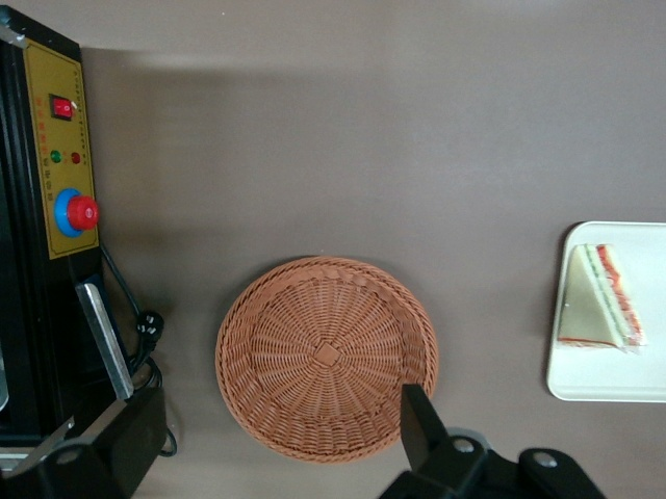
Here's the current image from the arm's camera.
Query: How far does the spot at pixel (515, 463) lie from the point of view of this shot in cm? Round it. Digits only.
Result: 11
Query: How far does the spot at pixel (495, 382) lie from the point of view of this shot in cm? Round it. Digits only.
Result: 60
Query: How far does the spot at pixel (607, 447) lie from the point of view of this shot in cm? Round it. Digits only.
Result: 61
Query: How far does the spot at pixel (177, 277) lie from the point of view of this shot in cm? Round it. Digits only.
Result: 56
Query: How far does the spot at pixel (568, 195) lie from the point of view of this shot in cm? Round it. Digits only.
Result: 54
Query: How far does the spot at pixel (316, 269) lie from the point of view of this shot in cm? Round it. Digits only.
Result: 51
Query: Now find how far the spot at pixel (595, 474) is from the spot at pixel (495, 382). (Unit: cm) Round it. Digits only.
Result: 23
